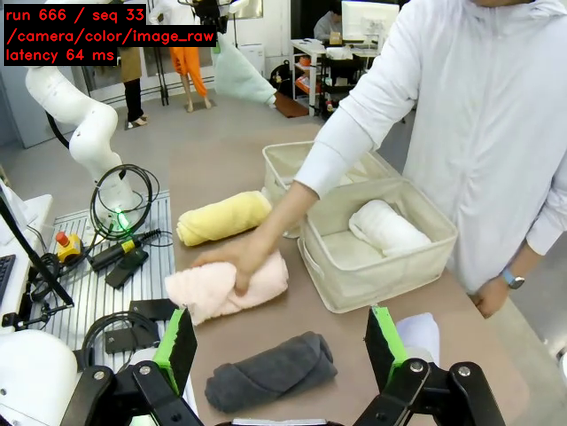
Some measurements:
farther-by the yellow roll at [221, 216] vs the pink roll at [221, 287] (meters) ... 0.162
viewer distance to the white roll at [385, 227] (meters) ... 0.679
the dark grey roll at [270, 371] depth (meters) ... 0.456
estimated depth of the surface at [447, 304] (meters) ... 0.611
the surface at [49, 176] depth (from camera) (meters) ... 2.694
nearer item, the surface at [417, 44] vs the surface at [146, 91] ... surface at [417, 44]
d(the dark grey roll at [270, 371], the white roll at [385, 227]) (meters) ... 0.393
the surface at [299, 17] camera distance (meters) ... 3.911
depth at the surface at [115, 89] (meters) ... 3.673
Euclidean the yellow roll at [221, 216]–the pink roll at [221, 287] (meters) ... 0.210
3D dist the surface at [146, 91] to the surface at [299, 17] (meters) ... 2.370
